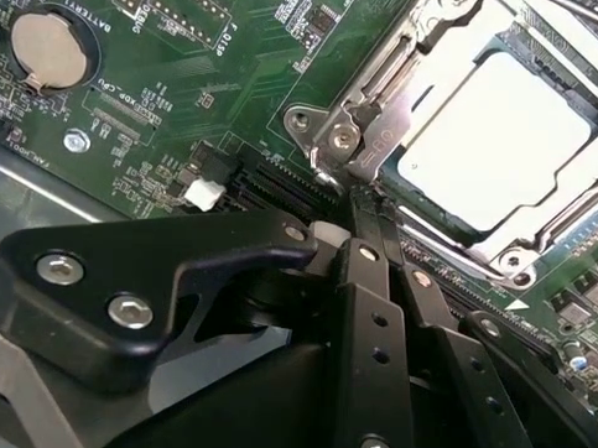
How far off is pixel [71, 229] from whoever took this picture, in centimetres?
8.1 cm
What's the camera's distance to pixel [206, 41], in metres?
0.137 m
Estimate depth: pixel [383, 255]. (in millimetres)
121 mm
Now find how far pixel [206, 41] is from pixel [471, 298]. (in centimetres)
12.1 cm
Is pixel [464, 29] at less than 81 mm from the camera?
No
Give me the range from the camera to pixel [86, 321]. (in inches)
2.6 in
